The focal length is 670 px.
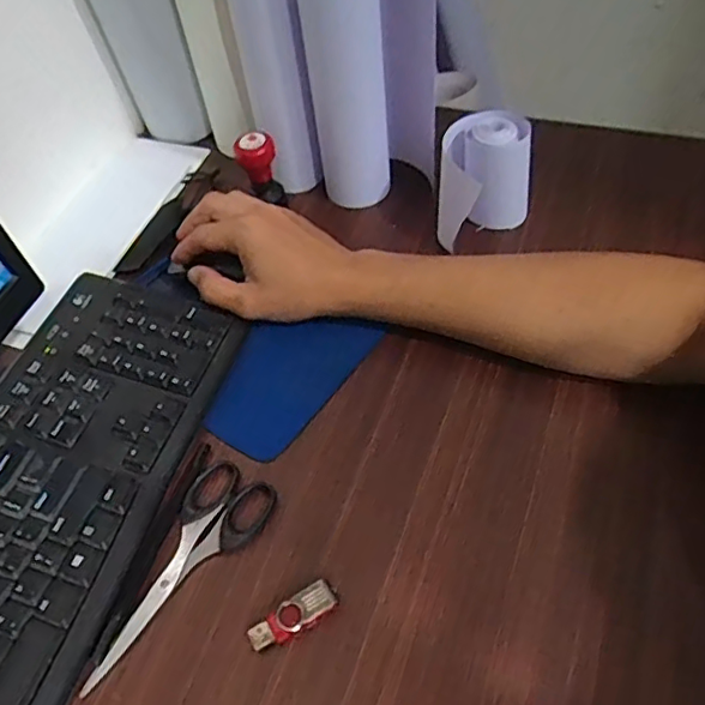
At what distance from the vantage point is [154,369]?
0.488 metres

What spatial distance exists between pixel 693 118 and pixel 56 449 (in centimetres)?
102.9

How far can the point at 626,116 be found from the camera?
3.612 ft

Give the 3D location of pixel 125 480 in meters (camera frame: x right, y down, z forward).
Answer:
(-0.147, 0.083, 0.437)

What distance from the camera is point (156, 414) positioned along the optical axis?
0.467m

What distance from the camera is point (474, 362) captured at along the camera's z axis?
50.5cm

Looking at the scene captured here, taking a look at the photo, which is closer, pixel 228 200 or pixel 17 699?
pixel 17 699

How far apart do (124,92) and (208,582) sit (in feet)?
1.630

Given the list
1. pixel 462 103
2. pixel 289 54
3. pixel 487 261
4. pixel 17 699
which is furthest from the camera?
pixel 462 103

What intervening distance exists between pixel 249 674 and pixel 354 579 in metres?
0.078

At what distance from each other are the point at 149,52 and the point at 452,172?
12.13 inches

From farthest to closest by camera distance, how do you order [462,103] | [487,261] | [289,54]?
1. [462,103]
2. [289,54]
3. [487,261]

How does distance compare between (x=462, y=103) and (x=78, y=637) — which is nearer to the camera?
(x=78, y=637)

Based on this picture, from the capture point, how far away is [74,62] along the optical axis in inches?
24.14

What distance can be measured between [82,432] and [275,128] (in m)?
0.309

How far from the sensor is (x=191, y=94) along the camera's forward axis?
25.68 inches

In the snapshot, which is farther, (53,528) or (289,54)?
(289,54)

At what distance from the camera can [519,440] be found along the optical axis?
18.13 inches

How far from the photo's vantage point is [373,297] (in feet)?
1.625

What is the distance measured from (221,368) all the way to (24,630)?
0.204 metres

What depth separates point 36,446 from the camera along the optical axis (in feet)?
1.478

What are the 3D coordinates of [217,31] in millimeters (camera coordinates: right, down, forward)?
(-113, -269, 564)

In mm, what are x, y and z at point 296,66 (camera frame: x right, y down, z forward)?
(-45, -229, 538)
